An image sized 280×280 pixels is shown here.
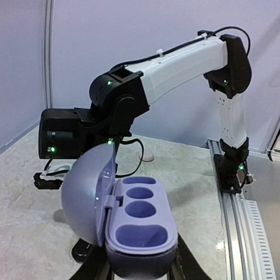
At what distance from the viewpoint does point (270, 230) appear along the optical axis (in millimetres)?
415

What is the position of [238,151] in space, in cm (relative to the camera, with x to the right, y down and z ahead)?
(27.9, 3.3, 51.8)

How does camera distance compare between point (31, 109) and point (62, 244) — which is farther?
point (31, 109)

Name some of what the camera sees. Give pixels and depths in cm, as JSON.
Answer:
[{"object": "lilac charging case", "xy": [141, 222], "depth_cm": 7.0}]

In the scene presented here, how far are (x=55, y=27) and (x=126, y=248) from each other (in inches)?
34.79

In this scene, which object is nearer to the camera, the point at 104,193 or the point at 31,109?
the point at 104,193

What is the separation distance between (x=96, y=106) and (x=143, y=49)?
49.3 centimetres

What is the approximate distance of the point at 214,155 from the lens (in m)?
0.702

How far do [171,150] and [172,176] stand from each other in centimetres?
14.5

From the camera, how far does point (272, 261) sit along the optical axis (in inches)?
13.15

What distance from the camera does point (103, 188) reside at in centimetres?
7.8

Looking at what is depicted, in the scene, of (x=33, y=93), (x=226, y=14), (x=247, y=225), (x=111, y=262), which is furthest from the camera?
(x=33, y=93)

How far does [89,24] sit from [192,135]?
617 millimetres

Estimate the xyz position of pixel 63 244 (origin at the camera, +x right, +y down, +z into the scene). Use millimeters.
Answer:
(-155, 214, 348)

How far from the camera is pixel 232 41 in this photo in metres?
0.290

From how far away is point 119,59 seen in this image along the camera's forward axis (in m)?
0.716

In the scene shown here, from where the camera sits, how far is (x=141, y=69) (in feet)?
0.889

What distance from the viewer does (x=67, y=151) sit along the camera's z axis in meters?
0.258
